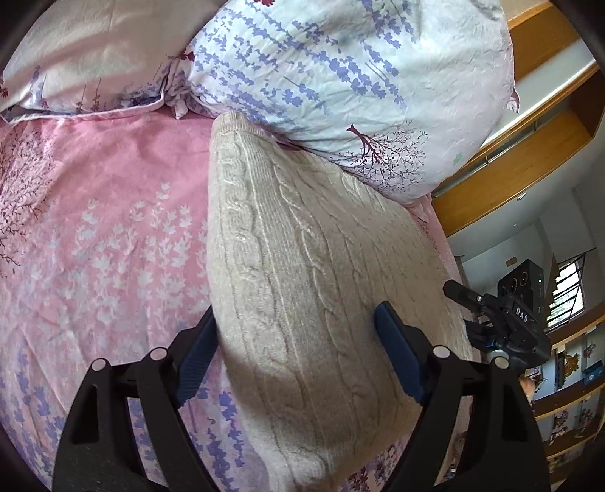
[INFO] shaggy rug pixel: not in this picture
[INFO] pixel [359, 371] depth (centimetres): 9.6
[INFO] the pink bedsheet seen at [106, 227] range from camera (centimetres): 9.0
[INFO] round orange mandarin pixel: not in this picture
[INFO] pale floral pillow pixel: [340, 75]
[INFO] real distance pixel [345, 362] to pixel [260, 70] (centimetres): 18.2
